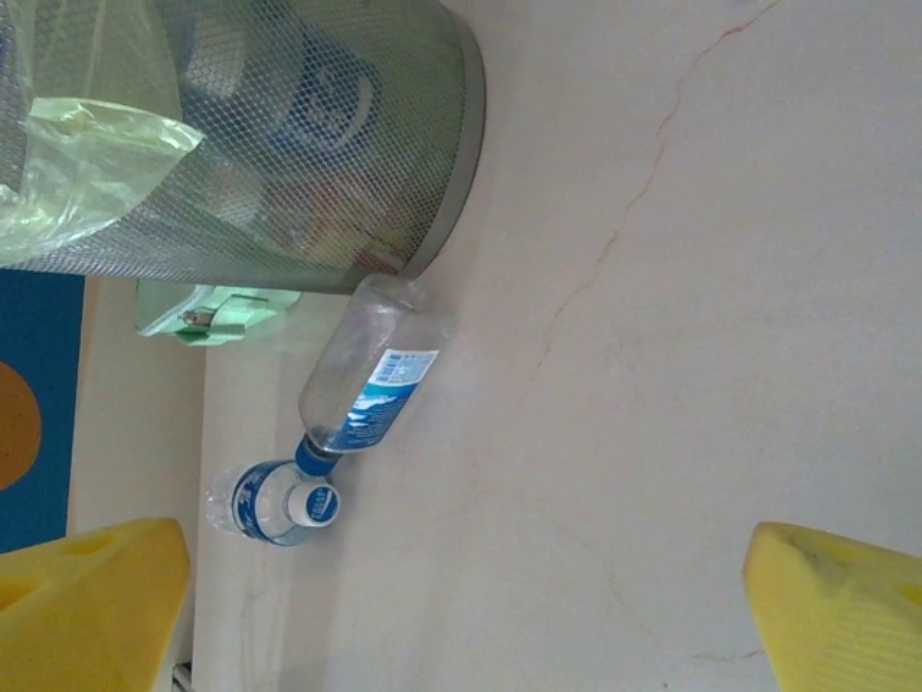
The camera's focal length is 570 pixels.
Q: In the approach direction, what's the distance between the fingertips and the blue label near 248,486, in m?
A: 0.257 m
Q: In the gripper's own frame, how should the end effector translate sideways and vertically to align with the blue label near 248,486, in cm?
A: left by 16.0 cm and down by 21.0 cm
